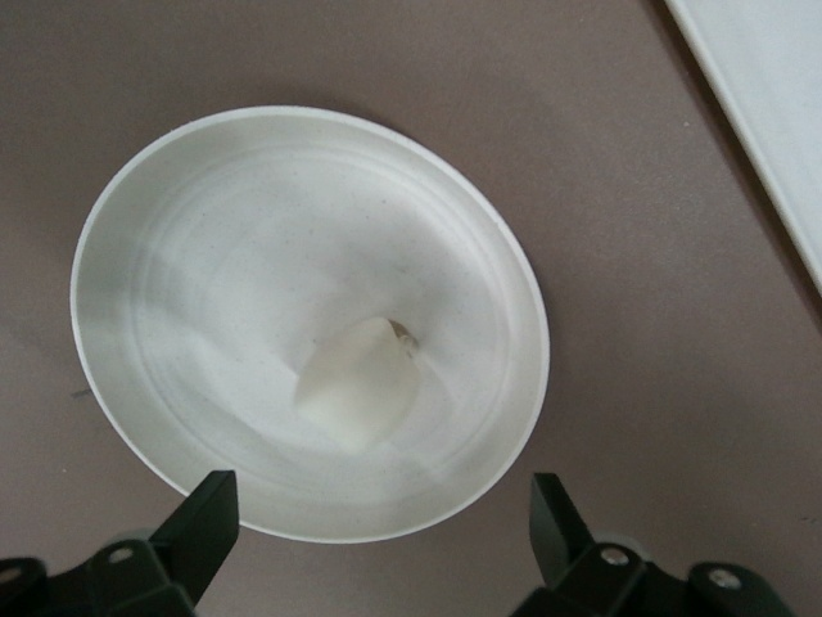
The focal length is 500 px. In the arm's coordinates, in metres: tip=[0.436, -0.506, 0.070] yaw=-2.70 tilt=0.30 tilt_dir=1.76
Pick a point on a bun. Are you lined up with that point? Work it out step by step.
Bun: pixel (361, 383)
Spot straight below the gripper: (400, 407)
Offset right in the image ≈ -0.016 m
Offset up in the image ≈ 0.013 m
Image right, in the arm's axes = (cos(yaw), sin(yaw)) = (cos(-2.70), sin(-2.70)) = (-0.904, -0.427)
Image up, in the arm's axes = (-sin(yaw), cos(yaw)) = (0.427, -0.904)
Move = offset right × image right + offset up × image up = -0.016 × (-0.904, -0.427) + 0.013 × (0.427, -0.904) = (0.020, -0.005) m
New position = tip + move = (0.436, -0.506) + (0.020, -0.005) = (0.456, -0.511) m
Length of the move = √(0.020² + (-0.005)²) = 0.021 m
Lined up (within 0.02 m)? 0.021 ≥ 0.02, so no
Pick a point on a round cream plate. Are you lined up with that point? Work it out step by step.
Round cream plate: pixel (104, 257)
Spot straight below the gripper: (400, 407)
Offset right in the image ≈ -0.117 m
Offset up in the image ≈ 0.069 m
Image right, in the arm's axes = (cos(yaw), sin(yaw)) = (cos(-2.70), sin(-2.70)) = (-0.904, -0.427)
Image up, in the arm's axes = (-sin(yaw), cos(yaw)) = (0.427, -0.904)
Move = offset right × image right + offset up × image up = -0.117 × (-0.904, -0.427) + 0.069 × (0.427, -0.904) = (0.135, -0.012) m
New position = tip + move = (0.436, -0.506) + (0.135, -0.012) = (0.571, -0.518) m
Length of the move = √(0.135² + (-0.012)²) = 0.136 m
Lined up (within 0.02 m)? 0.136 ≥ 0.02, so no
